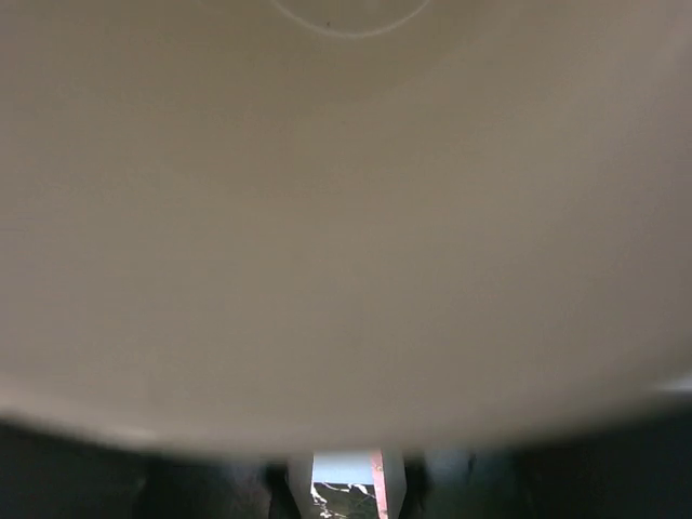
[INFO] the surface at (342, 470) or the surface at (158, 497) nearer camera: surface at (158, 497)
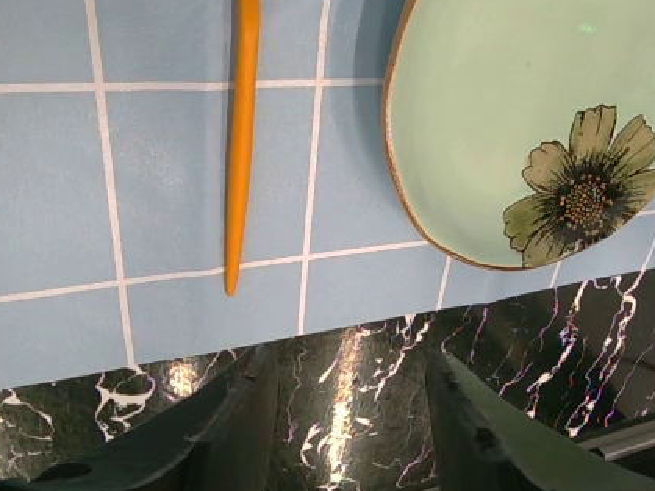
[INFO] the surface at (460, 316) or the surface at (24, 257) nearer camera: surface at (24, 257)
